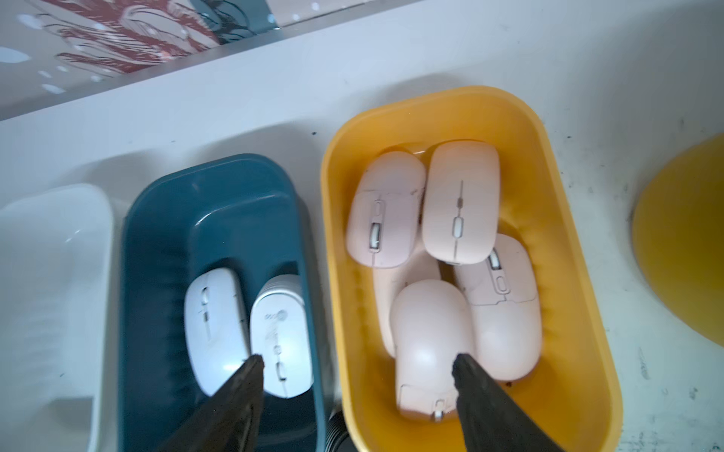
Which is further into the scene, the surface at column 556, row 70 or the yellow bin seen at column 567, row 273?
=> the surface at column 556, row 70
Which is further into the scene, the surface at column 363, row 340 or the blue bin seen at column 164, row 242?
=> the blue bin seen at column 164, row 242
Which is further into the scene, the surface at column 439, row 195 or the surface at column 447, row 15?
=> the surface at column 447, row 15
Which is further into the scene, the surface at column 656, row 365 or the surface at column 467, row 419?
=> the surface at column 656, row 365
